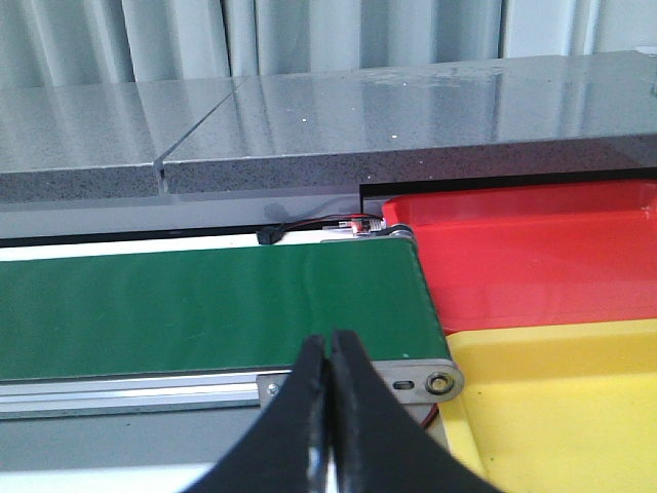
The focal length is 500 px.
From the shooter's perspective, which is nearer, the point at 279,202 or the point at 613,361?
the point at 613,361

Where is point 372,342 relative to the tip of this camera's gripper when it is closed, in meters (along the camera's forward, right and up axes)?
(0.173, 0.023, -0.030)

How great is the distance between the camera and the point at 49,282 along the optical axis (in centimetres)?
37.7

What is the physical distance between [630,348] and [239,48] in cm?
96.5

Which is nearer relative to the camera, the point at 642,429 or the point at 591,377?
the point at 642,429

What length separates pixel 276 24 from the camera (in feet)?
3.516

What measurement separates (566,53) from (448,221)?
0.681 metres

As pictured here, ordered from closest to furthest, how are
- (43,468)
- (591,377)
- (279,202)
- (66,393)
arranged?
(66,393)
(43,468)
(591,377)
(279,202)

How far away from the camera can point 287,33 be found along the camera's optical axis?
109.6cm

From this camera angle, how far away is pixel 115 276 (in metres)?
0.378

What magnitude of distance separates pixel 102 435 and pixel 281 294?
13.8cm

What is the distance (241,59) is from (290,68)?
110 millimetres

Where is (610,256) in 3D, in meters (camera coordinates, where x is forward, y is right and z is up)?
(0.492, 0.270, -0.020)

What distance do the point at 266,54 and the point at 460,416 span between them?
96.3cm

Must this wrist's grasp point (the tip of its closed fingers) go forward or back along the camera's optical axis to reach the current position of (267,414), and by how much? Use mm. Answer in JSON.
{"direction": "back", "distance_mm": 37}

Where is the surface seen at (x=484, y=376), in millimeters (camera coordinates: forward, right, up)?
(342, 103, -95)

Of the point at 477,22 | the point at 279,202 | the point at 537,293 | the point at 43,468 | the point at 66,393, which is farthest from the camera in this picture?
the point at 477,22

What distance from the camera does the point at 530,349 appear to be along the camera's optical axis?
1.105ft

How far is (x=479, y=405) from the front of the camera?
32.6 centimetres

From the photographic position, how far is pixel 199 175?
54.9 centimetres

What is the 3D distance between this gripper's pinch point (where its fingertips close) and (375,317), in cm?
19.7

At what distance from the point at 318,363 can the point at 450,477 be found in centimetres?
3.9

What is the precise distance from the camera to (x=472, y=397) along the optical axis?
0.332 m

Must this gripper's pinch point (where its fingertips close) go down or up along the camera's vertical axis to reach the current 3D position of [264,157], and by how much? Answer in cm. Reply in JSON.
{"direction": "up", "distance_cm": 11.5}

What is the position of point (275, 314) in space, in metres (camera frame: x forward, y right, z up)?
(0.322, -0.036, -0.051)

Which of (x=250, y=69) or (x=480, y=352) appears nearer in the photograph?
(x=480, y=352)

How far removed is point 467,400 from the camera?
0.331m
